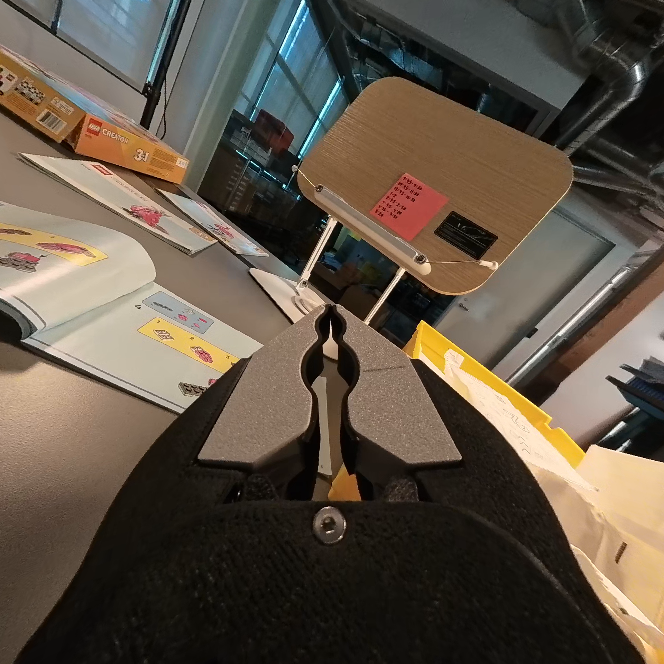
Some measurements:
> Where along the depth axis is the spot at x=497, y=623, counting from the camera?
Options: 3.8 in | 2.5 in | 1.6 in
1.6 in
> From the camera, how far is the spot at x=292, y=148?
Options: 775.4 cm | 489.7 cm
489.7 cm
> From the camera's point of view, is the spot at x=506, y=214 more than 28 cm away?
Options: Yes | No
Yes
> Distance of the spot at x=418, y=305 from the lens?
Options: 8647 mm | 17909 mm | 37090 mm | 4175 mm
4175 mm
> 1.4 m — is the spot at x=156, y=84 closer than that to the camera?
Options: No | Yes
Yes
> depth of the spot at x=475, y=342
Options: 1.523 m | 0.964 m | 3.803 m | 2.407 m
3.803 m
